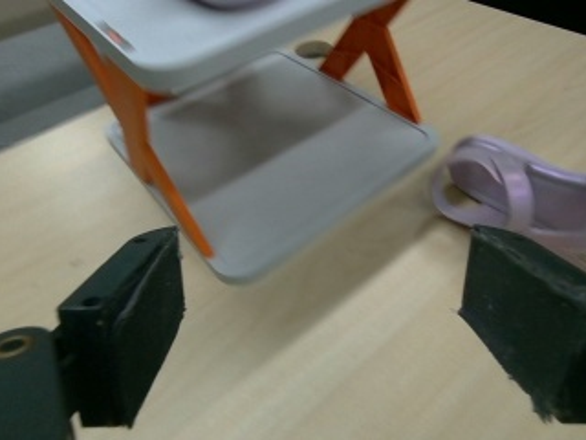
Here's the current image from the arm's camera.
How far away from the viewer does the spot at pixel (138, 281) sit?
About 75 millimetres.

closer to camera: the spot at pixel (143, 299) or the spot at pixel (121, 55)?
The spot at pixel (143, 299).

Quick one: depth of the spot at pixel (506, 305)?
About 83 millimetres.

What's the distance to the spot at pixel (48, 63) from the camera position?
About 1948 millimetres.

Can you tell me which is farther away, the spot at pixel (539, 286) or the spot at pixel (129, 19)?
The spot at pixel (129, 19).

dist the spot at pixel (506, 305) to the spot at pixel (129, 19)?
About 213 millimetres.

